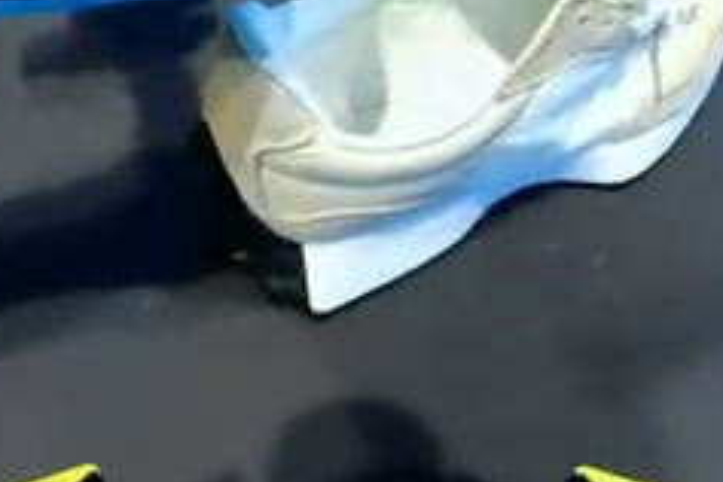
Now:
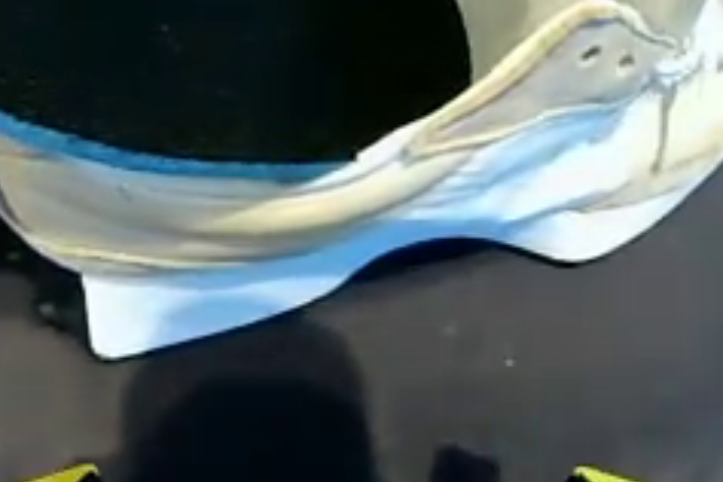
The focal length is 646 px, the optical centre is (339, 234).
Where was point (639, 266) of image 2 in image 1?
[673, 181]
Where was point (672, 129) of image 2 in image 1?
[662, 68]
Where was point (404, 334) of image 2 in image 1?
[525, 259]
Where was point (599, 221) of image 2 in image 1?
[630, 147]
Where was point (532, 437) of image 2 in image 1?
[631, 308]
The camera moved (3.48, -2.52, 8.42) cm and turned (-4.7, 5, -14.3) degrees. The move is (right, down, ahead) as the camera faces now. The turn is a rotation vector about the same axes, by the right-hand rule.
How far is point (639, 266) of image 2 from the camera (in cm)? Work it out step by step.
In image 1: (673, 181)
Lens distortion: too large to triangulate
Depth ≈ 21.3 cm
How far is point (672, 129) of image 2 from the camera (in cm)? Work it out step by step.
In image 1: (662, 68)
Lens distortion: too large to triangulate
Depth ≈ 17.1 cm
